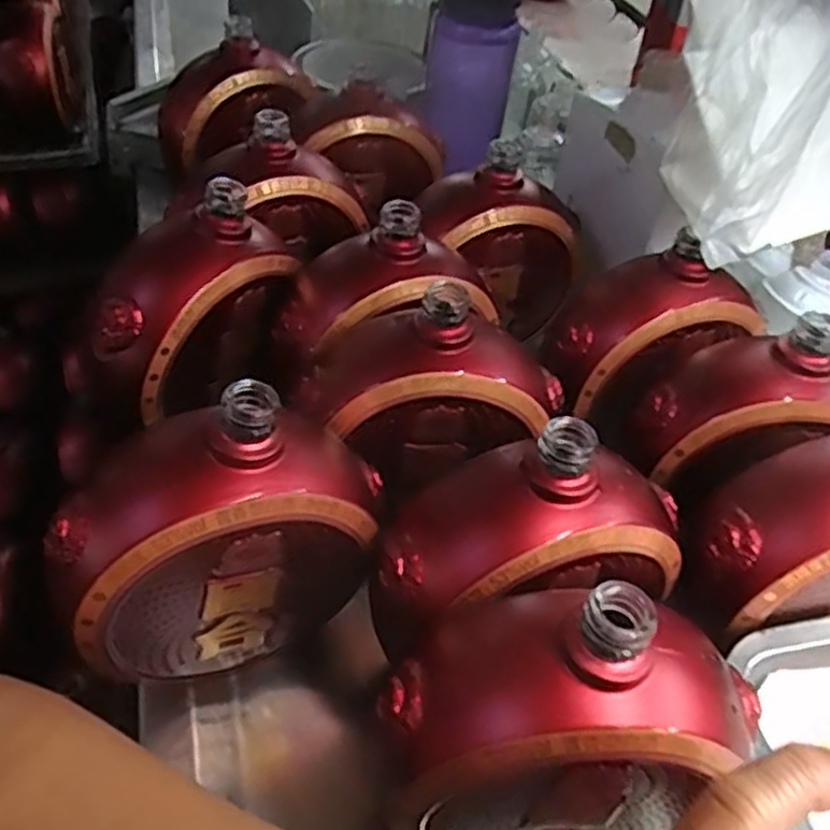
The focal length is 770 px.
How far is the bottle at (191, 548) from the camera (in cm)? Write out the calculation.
Endpoints: (57, 621), (362, 461)
True size ≈ 14.8 cm
Apparent size = √((362 − 57)² + (621 − 461)²) = 344 px
Depth = focal length × true size ÷ apparent size = 770 × 14.8 ÷ 344 = 33.1 cm
